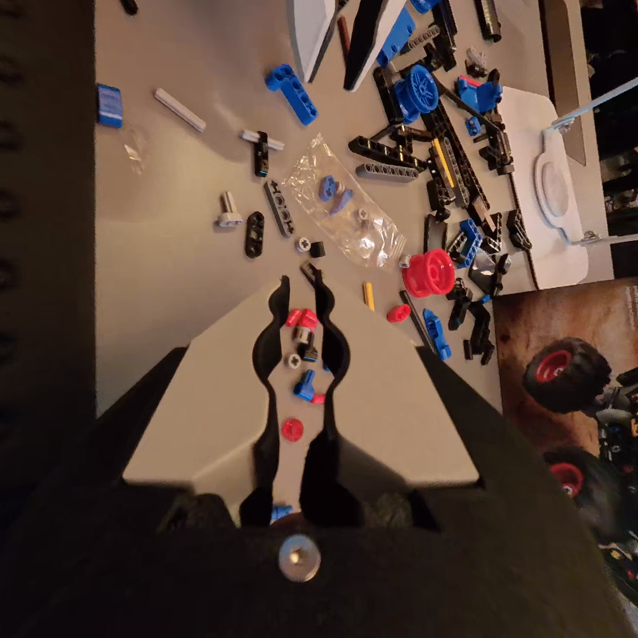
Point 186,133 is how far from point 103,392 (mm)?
It's about 118 millimetres.
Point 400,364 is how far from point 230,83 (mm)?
It's about 168 millimetres.
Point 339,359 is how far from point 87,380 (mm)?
It's about 86 millimetres.
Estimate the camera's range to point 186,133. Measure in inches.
Approximately 6.2 inches.
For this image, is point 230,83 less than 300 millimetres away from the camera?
yes
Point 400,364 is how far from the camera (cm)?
The depth is 9.0 centimetres.
